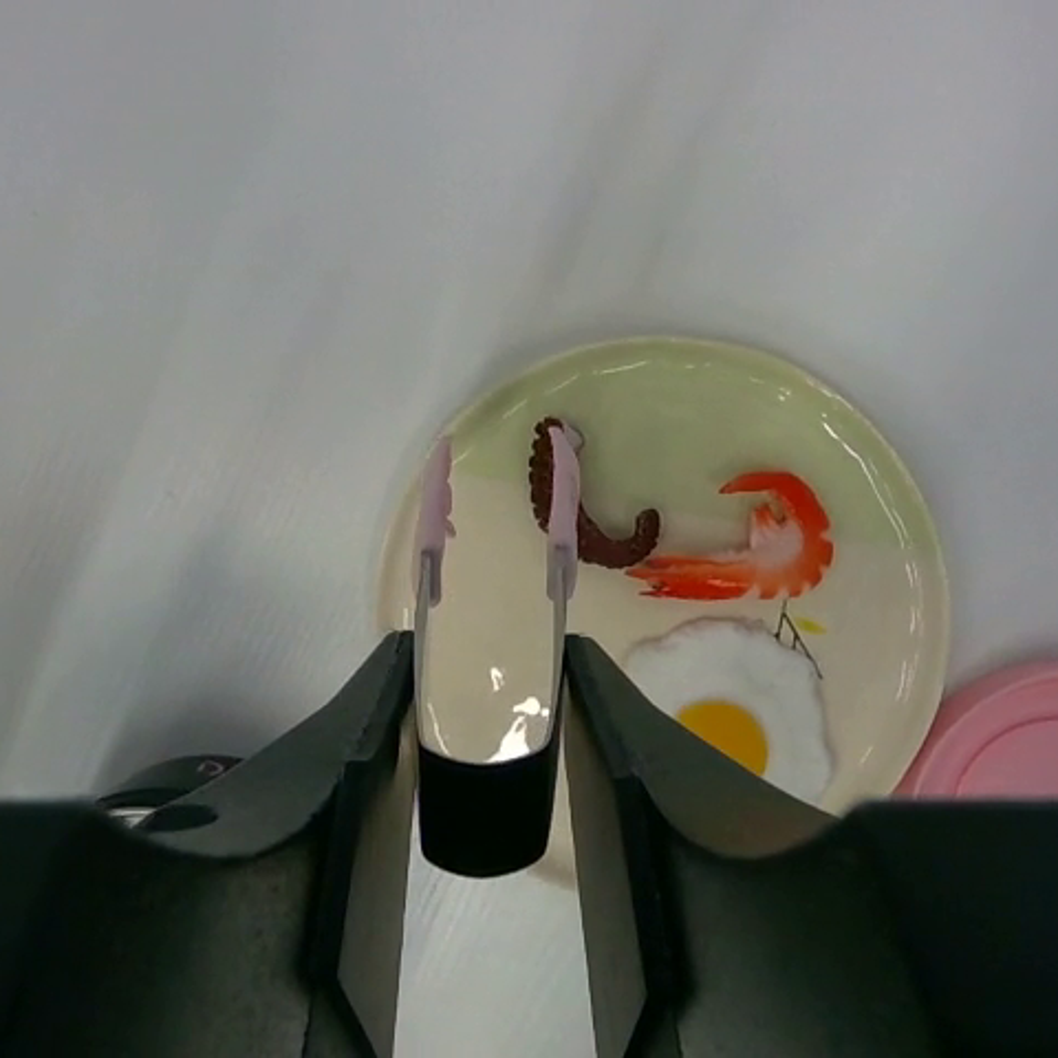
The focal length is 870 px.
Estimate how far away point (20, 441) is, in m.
0.34
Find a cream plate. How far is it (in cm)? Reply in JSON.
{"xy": [675, 417], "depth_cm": 31.4}
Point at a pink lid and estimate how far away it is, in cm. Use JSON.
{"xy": [1032, 728], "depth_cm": 31.8}
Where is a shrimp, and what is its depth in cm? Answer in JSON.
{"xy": [787, 552], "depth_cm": 30.8}
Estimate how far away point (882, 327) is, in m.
0.31
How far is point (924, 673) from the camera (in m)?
0.31
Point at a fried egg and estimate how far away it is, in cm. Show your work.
Location: (735, 684)
Edges: (664, 637), (825, 744)
Size in the image = sqrt((825 - 664)^2 + (744 - 637)^2) = 193 px
Real size ≈ 7.2 cm
Distance from the camera = focal length * real size / size in the image = 870 * 7.2 / 193 = 32.5 cm
